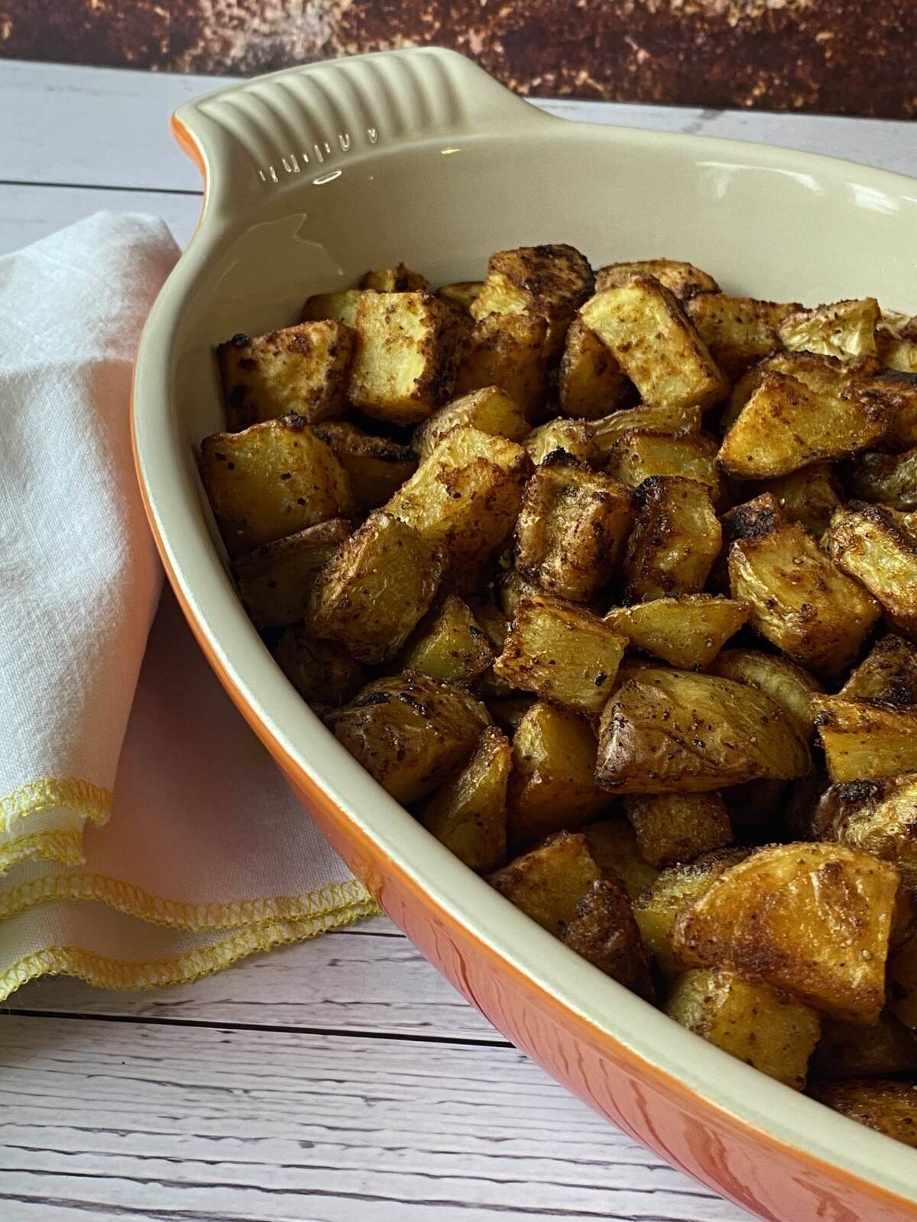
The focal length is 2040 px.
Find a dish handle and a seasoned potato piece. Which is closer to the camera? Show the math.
Dish handle: at (338, 116), depth ≈ 49.6 cm
Seasoned potato piece: at (800, 924), depth ≈ 34.8 cm
Compare the depths: 34.8 < 49.6
Closer to the camera: seasoned potato piece
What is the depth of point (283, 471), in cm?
42.4
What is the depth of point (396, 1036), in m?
0.41
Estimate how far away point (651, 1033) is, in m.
0.32
